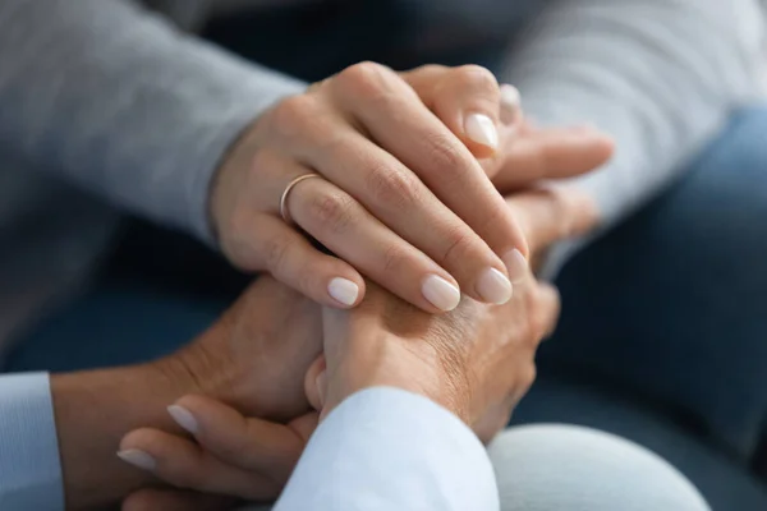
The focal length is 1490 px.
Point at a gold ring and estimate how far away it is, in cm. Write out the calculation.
Pixel: (288, 192)
Edge pixels: (280, 215), (304, 174)
Apparent size = sqrt((304 - 280)**2 + (215 - 174)**2) = 48 px
Physical size ~ 1.8 cm
Depth = focal length * physical size / apparent size = 1490 * 1.8 / 48 = 55.9 cm
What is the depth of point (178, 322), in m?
0.70
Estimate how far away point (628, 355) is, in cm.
71.6
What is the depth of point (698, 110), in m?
0.73
